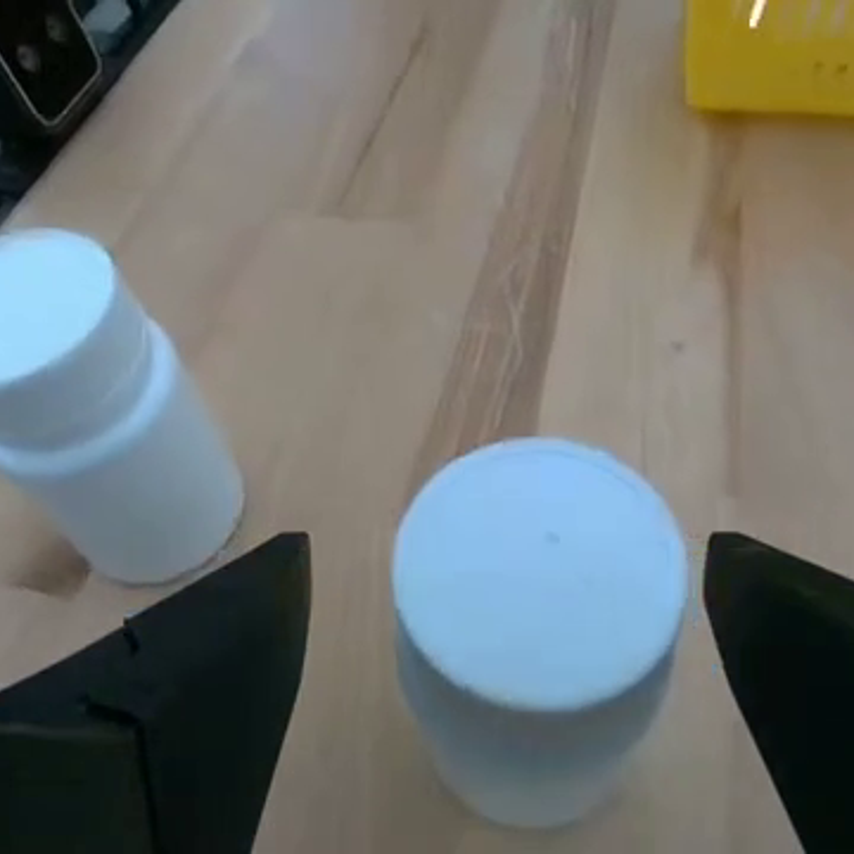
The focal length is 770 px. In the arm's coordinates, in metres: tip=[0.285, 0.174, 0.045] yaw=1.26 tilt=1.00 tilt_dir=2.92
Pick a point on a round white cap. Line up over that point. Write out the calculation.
Round white cap: pixel (539, 544)
Spot straight below the gripper: (505, 561)
Offset right in the image ~ 0.005 m
Offset up in the image ~ -0.005 m (measured in the arm's xy plane; from this camera angle, the point appears above the landing spot)
Image right, in the arm's axes = (cos(yaw), sin(yaw)) = (cos(1.26), sin(1.26)) = (0.306, 0.952)
Image up, in the arm's axes = (-sin(yaw), cos(yaw)) = (-0.952, 0.306)
Move = offset right * image right + offset up * image up = 0.005 * (0.306, 0.952) + (-0.005) * (-0.952, 0.306) = (0.006, 0.003) m
Target = tip + move = (0.285, 0.174) + (0.006, 0.003) = (0.291, 0.177) m
Distance to move = sqrt(0.006**2 + 0.003**2) = 0.007 m
Lined up before moving (within 0.02 m)? 0.007 < 0.02, so yes
